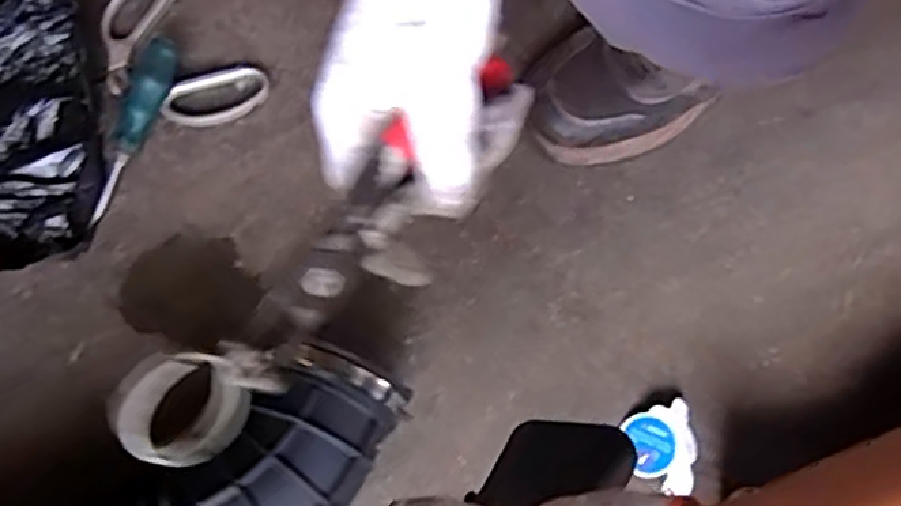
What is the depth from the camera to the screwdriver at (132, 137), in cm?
62.3
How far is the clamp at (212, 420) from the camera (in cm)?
32.4
